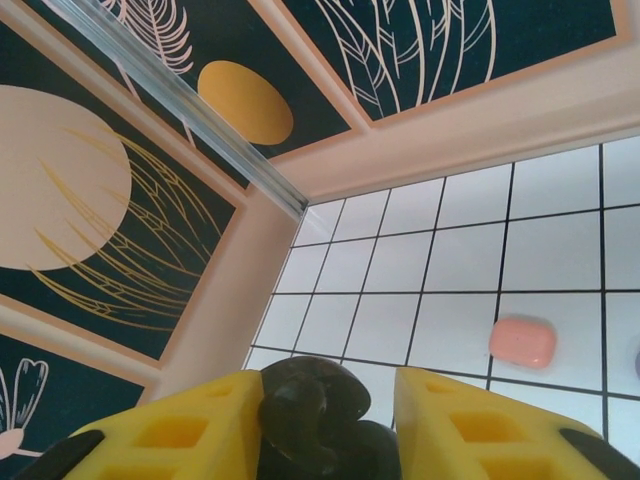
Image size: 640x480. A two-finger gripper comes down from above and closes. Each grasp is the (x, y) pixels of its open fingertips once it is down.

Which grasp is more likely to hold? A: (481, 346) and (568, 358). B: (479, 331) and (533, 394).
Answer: A

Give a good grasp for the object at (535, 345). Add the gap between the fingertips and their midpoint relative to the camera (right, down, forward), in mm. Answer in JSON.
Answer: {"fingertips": [[514, 376], [531, 316]], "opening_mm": 66, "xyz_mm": [208, 104, 401]}

